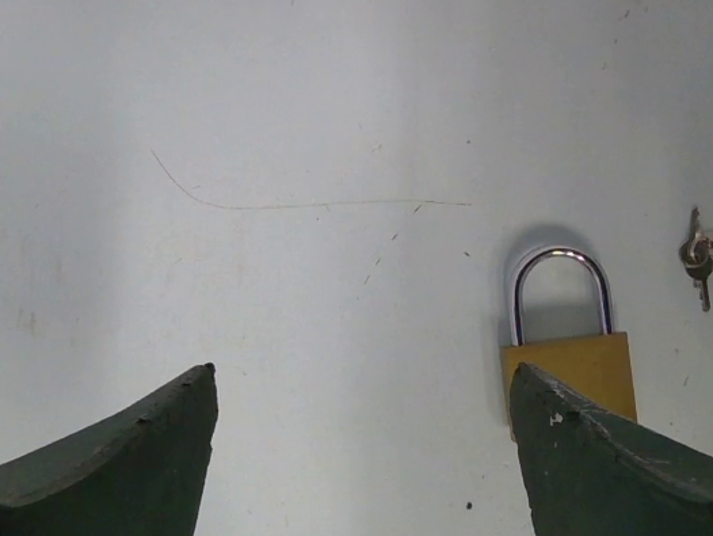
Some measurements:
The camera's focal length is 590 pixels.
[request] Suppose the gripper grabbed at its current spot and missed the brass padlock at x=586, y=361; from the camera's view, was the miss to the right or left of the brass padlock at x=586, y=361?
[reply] Left
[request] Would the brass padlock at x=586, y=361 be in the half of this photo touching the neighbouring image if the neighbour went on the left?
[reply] No
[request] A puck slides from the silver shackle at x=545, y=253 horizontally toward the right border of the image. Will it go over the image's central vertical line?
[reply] No
